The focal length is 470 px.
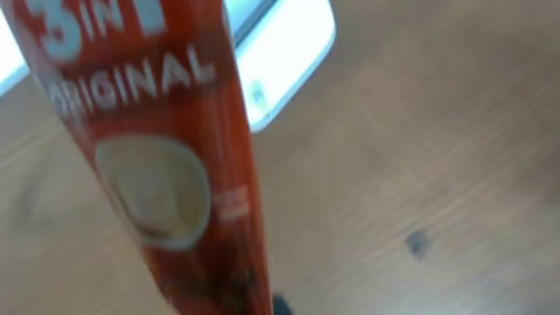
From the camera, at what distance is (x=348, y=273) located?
0.305m

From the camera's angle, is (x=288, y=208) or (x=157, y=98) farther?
(x=288, y=208)

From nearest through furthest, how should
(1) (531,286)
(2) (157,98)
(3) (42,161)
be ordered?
1. (2) (157,98)
2. (1) (531,286)
3. (3) (42,161)

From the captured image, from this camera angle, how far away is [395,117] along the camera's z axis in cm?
31.7

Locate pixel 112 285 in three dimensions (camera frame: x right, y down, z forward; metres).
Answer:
(-0.120, 0.091, 0.325)

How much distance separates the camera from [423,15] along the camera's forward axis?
32.6 cm

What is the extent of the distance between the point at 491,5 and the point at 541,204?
0.132 meters

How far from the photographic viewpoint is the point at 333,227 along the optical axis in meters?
0.311

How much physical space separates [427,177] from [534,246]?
0.073 metres

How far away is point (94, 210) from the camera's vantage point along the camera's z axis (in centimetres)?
33.6

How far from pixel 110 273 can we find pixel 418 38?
0.269 meters

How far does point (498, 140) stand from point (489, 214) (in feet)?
0.153

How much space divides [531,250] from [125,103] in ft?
0.984

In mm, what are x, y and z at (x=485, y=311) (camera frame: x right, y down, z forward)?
(122, 92, 292)

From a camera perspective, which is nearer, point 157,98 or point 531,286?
point 157,98

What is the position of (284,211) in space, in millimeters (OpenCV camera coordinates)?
(2, 36, 317)

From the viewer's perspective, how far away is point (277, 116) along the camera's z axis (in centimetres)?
32.8

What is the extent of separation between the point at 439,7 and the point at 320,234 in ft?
0.564

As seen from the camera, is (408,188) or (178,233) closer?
(178,233)

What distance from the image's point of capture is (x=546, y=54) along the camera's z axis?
0.311m

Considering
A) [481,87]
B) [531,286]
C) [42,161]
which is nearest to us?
[531,286]

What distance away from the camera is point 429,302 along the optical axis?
0.297 m

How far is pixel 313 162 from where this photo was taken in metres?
0.319
